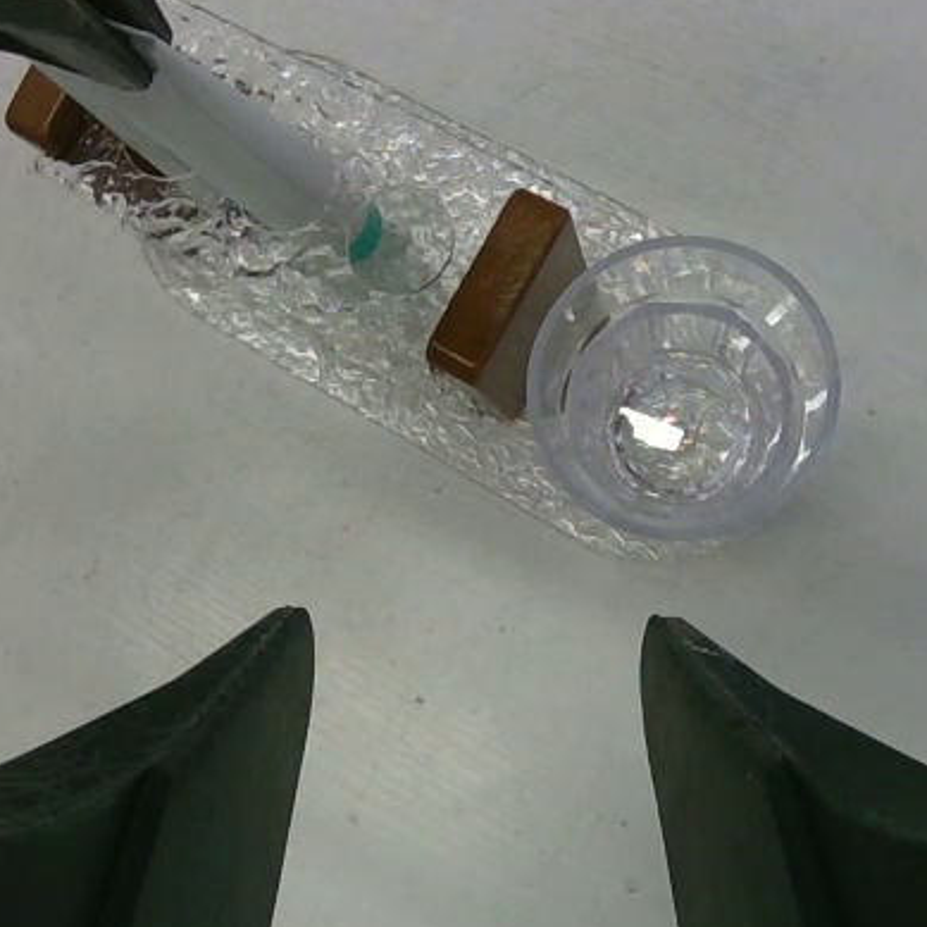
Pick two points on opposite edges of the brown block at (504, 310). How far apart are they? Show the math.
Real span ≈ 5.9 cm
Edge pixels: (472, 386), (551, 202)
Span in pixels = sqrt((551 - 472)^2 + (386 - 202)^2) = 200 px
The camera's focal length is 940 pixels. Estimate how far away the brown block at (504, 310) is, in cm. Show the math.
Distance = focal length * real span / span in pixels = 940 * 5.9 / 200 = 27.7 cm
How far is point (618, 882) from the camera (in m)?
0.337
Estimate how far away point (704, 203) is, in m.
0.348
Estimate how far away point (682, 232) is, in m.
0.349
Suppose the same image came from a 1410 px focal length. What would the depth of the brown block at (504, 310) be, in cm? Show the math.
Distance = focal length * real span / span in pixels = 1410 * 5.9 / 200 = 41.6 cm
